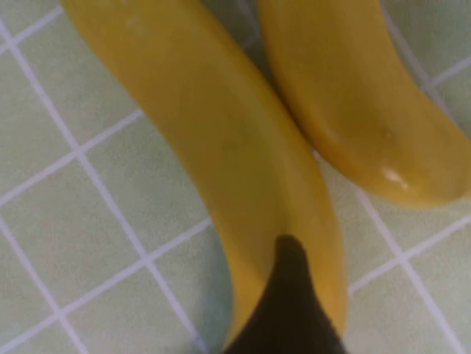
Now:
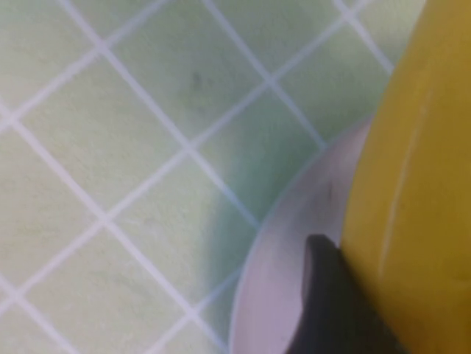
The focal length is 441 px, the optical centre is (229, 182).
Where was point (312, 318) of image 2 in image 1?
on the gripper
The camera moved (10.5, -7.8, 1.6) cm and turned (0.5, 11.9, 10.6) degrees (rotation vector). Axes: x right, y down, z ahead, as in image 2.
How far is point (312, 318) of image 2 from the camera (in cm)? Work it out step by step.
In image 1: it moves with the camera, so can't triangulate
Estimated depth: about 7.6 cm
